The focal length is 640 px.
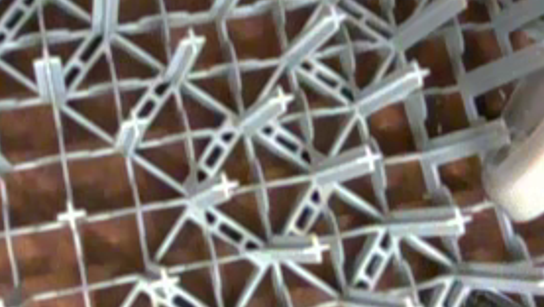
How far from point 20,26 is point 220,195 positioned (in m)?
0.162

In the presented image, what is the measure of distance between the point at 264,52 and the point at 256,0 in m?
0.034

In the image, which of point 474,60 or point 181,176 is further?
point 474,60

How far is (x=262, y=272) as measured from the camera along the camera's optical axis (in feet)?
1.279

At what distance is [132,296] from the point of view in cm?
36.7

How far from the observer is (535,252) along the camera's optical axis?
1.463 ft

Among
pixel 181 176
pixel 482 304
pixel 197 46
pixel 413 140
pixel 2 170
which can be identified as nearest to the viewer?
pixel 482 304

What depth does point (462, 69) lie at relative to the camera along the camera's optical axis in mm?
446

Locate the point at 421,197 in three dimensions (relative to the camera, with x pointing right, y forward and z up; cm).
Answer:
(9.2, 43.2, -2.7)

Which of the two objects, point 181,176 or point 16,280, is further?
point 181,176

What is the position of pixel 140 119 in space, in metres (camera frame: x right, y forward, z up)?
(-0.081, 0.386, 0.021)

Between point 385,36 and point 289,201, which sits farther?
point 385,36

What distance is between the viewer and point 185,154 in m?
0.390

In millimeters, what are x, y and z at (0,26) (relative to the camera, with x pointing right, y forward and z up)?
(-166, 367, 78)

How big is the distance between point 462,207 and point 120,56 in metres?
0.239

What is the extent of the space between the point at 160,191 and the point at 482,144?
0.182 m

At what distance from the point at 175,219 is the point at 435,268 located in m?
0.164

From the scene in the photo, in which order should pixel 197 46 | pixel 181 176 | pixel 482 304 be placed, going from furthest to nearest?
1. pixel 181 176
2. pixel 197 46
3. pixel 482 304

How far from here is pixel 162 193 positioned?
384 mm

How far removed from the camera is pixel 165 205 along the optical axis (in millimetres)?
379

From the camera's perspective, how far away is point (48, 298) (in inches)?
14.24

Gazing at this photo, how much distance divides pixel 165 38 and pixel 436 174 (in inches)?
7.52

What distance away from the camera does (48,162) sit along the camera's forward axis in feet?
1.195
